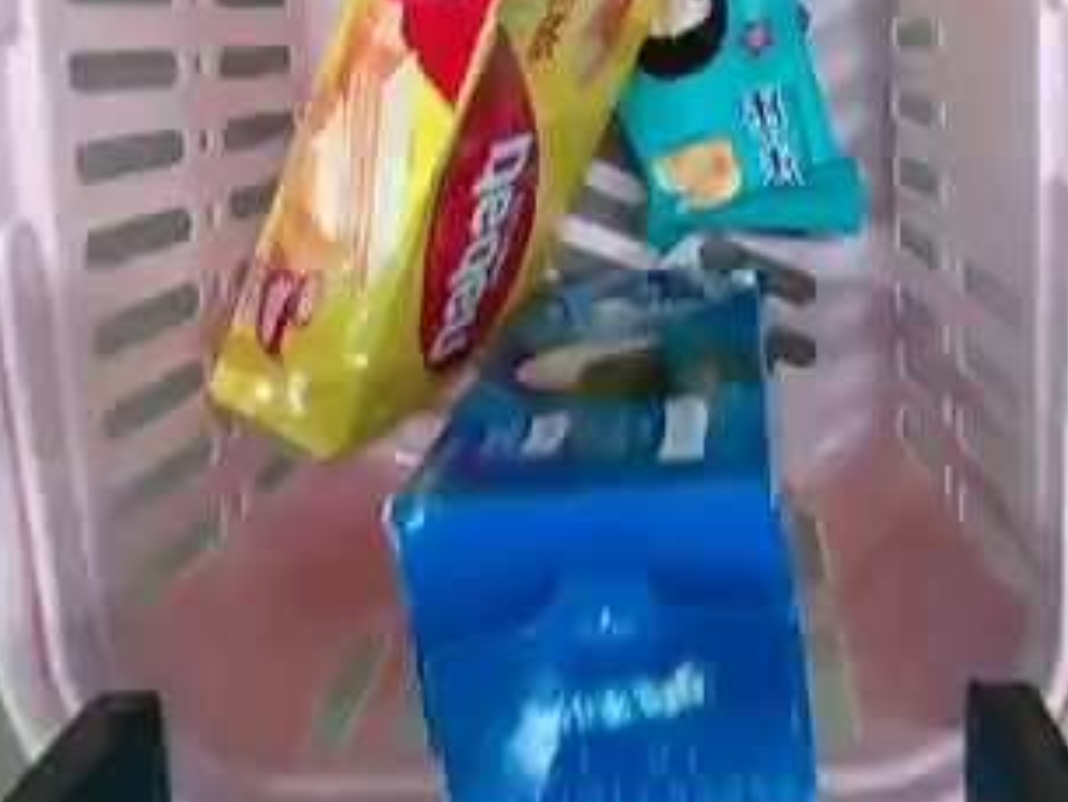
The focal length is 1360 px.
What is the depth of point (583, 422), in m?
0.240
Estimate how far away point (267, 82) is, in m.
0.338
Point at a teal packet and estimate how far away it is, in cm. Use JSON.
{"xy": [723, 106], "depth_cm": 33.2}
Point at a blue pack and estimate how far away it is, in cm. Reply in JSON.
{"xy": [590, 544], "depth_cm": 20.1}
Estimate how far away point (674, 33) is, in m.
0.332
